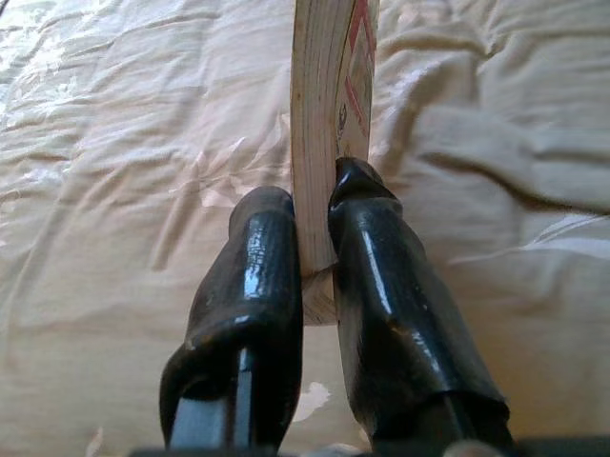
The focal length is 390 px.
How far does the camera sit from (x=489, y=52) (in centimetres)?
34.0

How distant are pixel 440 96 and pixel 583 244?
16.2 centimetres

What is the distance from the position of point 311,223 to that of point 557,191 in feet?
0.815

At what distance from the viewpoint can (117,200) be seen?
1.194 ft

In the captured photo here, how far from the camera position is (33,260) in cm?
35.5

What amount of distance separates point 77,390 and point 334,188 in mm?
298

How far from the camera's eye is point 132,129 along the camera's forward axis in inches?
16.19

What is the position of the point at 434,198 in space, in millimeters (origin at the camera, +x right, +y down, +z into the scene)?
(97, -19, 275)

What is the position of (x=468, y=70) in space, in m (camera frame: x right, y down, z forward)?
(0.149, -0.136, 0.334)

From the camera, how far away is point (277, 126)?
35.5cm

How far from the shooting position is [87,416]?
0.271 meters

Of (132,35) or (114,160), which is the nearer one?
(114,160)

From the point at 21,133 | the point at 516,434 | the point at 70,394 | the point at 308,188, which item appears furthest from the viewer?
the point at 21,133

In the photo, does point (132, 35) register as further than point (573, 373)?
Yes

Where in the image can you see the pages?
[319, 104]

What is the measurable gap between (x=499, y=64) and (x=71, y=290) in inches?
16.66

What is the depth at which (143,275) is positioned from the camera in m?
0.315

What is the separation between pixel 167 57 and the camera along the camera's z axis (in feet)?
1.511
